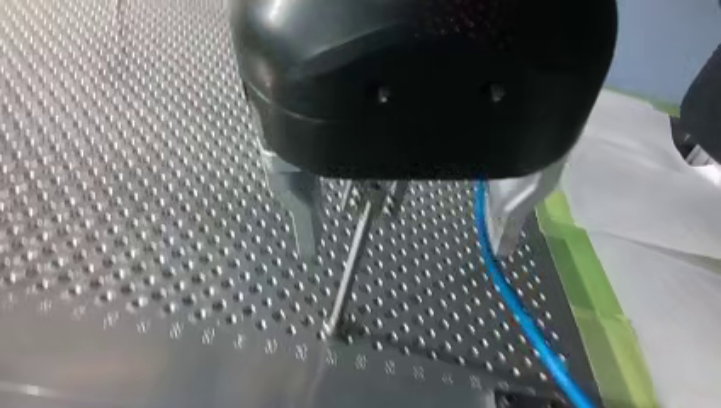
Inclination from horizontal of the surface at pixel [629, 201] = 4 degrees
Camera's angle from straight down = 53 degrees
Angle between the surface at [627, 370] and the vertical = 89 degrees
